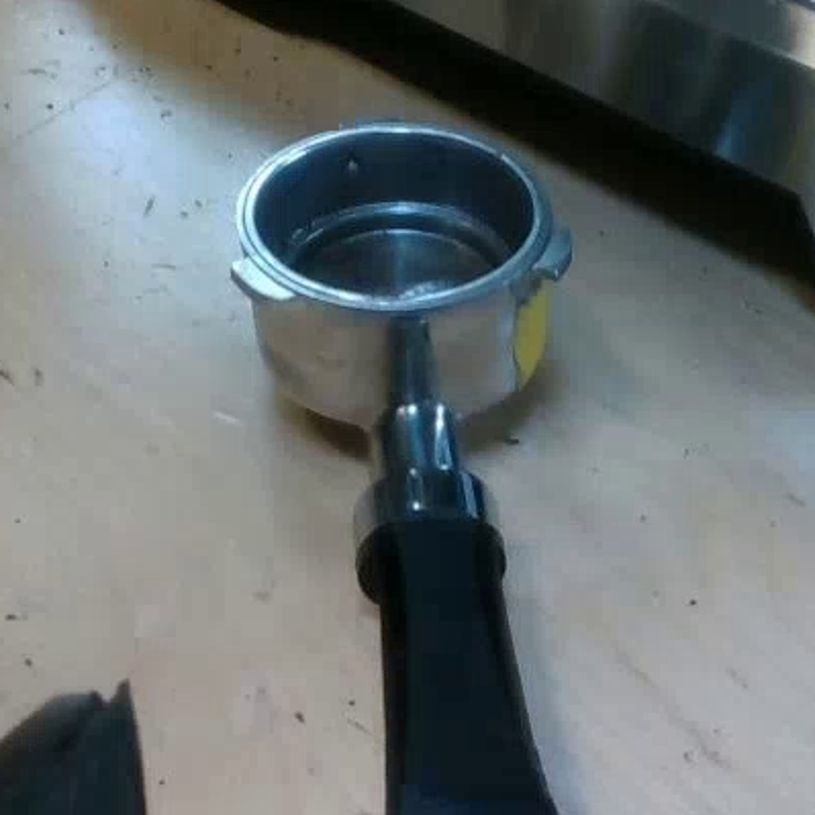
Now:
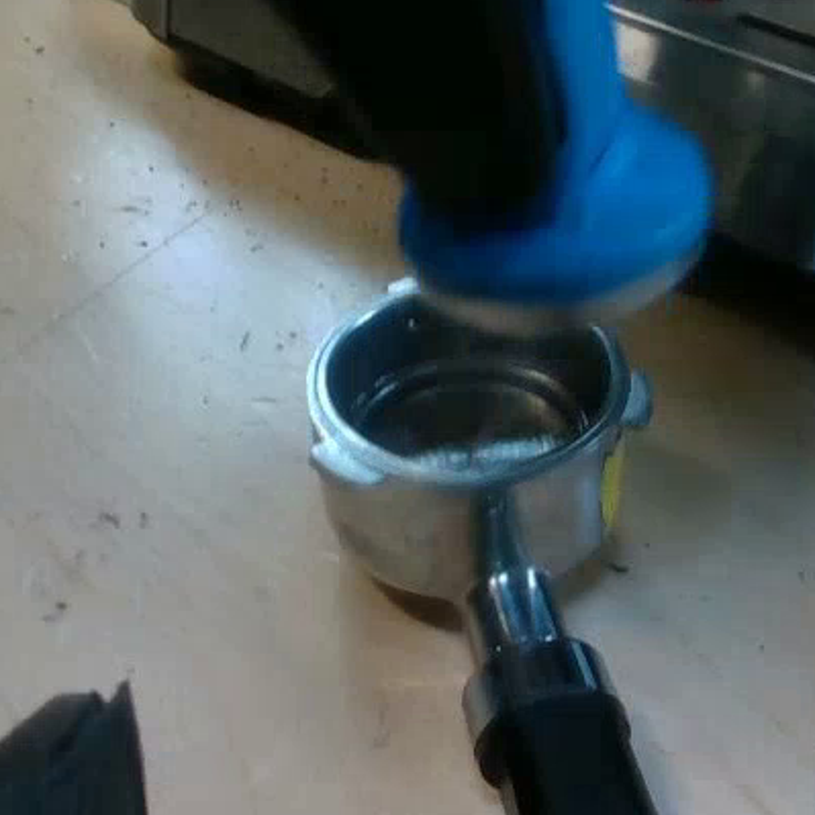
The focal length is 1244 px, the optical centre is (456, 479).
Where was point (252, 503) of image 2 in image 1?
[149, 365]
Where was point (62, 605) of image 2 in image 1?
out of view
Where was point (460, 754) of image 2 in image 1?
[343, 609]
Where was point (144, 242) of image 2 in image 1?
[49, 104]
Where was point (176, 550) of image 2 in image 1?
[70, 408]
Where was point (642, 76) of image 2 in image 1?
out of view
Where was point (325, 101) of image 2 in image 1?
out of view
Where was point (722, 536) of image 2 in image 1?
[613, 412]
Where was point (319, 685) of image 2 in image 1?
[208, 540]
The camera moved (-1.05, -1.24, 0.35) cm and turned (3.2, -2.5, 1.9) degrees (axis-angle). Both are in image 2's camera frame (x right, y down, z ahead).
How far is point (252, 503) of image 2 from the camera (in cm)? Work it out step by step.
In image 1: (149, 365)
Lens distortion: small
Without the rotation = (149, 365) rotated by (-3.2, 2.5, -1.9) degrees = (205, 445)
Parallax in y = 445 - 503 = -58 px
Pixels from centre = 445 - 479 = -34 px
Depth = (focal length · move down - pixels from centre · move ahead) / parallax = (1244 · (-1.24) - (-34) · 0.35) / (-58) = (-1542.56 - (-11.9)) / (-58) = -1530.66 / (-58) = 26.4 cm
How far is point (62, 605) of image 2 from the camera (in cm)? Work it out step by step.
In image 1: out of view, so can't triangulate
Depth by eye ≈ 24.5 cm
